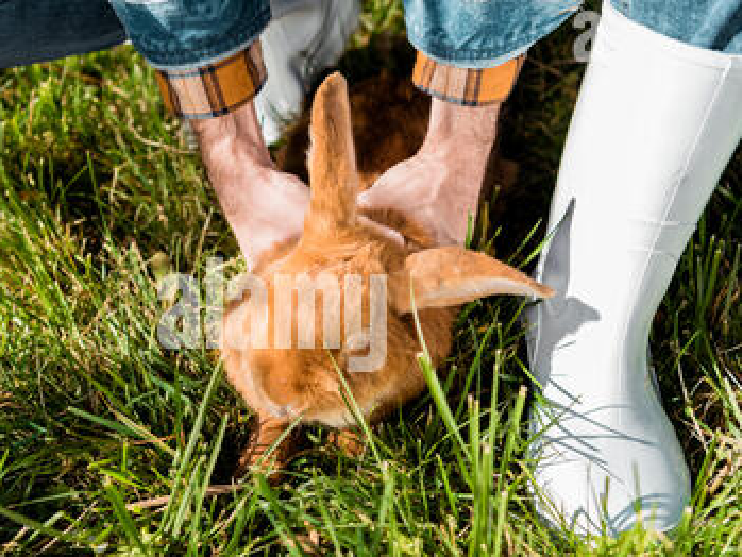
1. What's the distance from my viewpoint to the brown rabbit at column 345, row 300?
Around 75.7 cm.
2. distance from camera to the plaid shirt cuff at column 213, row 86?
Around 85.4 cm.
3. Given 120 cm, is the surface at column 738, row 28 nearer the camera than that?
Yes.
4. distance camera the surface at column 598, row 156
Around 76.6 cm.
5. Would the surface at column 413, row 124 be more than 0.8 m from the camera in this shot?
Yes.
